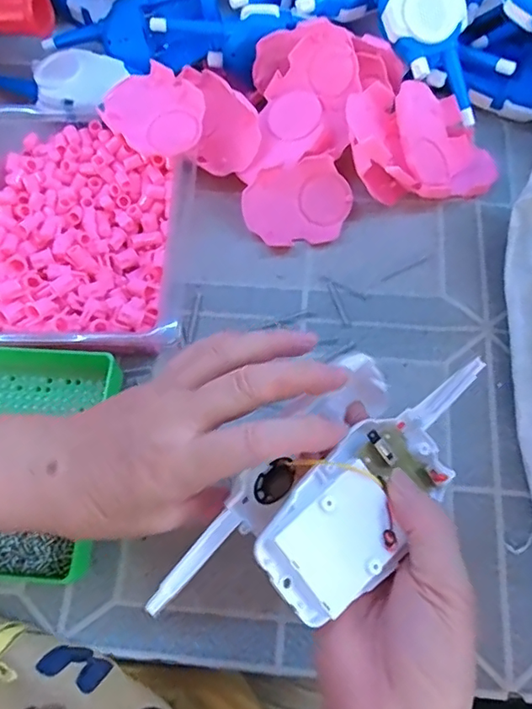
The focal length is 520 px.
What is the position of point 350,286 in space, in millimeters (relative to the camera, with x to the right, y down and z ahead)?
(67, -54, 417)

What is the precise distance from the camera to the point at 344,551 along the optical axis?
241 mm

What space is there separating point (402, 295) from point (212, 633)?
276mm

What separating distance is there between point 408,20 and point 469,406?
11.99 inches

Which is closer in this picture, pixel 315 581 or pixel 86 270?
pixel 315 581

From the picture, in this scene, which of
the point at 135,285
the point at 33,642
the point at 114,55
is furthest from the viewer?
the point at 114,55

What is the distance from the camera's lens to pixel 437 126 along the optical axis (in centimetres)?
43.7

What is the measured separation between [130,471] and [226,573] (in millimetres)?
136

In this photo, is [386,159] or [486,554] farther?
[386,159]

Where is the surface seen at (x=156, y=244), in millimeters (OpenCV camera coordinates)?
(-86, -86, 411)

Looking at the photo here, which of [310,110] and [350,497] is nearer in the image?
[350,497]

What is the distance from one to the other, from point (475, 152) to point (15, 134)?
14.94 inches

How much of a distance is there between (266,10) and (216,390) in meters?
0.36

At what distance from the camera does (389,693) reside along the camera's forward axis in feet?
0.74

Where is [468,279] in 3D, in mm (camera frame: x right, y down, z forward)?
(159, -59, 412)

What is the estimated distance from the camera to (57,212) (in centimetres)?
41.1

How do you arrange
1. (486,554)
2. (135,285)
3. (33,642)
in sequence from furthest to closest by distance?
1. (135,285)
2. (486,554)
3. (33,642)

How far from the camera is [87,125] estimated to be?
422 millimetres

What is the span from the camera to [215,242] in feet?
1.43

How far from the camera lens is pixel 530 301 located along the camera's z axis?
1.230 feet

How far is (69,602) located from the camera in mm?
336

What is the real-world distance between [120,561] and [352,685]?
176mm

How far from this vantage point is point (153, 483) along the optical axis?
24.3cm
